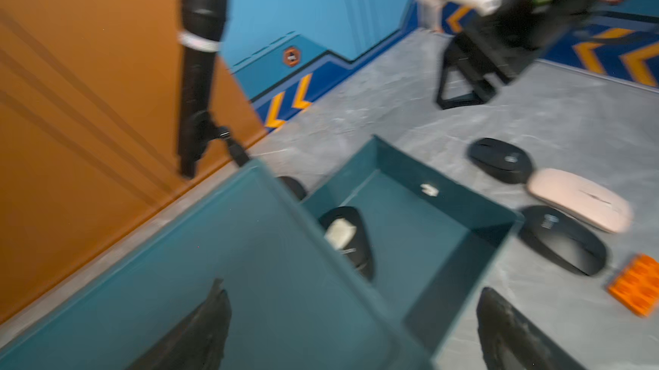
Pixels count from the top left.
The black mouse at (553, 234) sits 31 cm from the camera.
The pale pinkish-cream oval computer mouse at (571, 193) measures 5 cm across.
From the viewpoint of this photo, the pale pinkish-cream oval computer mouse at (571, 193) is 34 cm away.
